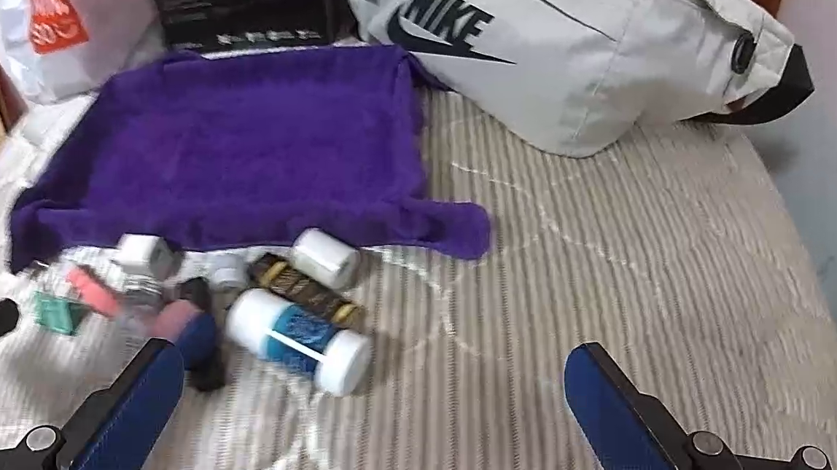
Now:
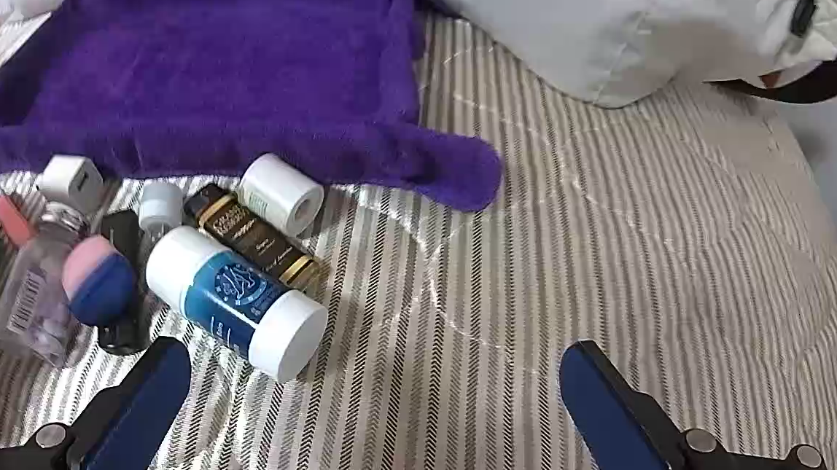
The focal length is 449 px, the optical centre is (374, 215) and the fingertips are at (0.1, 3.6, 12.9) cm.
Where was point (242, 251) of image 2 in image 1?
[300, 304]
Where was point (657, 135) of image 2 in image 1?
[623, 176]
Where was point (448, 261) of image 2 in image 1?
[456, 298]
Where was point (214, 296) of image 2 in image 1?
[286, 339]
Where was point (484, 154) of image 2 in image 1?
[477, 215]
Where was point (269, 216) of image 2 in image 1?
[318, 276]
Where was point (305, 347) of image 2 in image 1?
[356, 371]
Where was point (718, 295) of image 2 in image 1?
[679, 302]
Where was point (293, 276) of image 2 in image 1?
[341, 319]
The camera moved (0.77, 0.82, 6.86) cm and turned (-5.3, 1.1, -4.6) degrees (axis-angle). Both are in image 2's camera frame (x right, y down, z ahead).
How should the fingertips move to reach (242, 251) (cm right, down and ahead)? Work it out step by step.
Match in image 1: (300, 304)
Lens distortion: small
Corrected for the turn = (300, 304) rotated by (5.3, -1.1, 4.6) degrees = (287, 255)
Disparity in x = 287 − 242 = 45 px
Pixels from centre = 287 − 374 = -87 px
Depth = (focal length × move right − pixels from centre × move ahead) / disparity = (449 × 0.77 − (-87) × 6.86) / 45 = (345.73 − (-596.82)) / 45 = 942.55 / 45 = 20.9 cm
Right of the camera ≈ -6.4 cm
Down from the camera ≈ 1.8 cm
Offset = (right, down, depth) − fingertips = (-6.4, 1.8, 20.9) − (0.1, 3.6, 12.9) = (-6.5, -1.8, 8.0) cm
Would closing now pinch that exact spot? no
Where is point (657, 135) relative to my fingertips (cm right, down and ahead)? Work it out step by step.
Match in image 1: (623, 176)
Lens distortion: too large to triangulate
Depth ≈ 26.7 cm
Right of the camera ≈ 19.9 cm
Down from the camera ≈ -5.6 cm
Offset = (right, down, depth) − fingertips = (19.9, -5.6, 26.7) − (0.1, 3.6, 12.9) = (19.8, -9.2, 13.8) cm
Would closing now pinch that exact spot? no
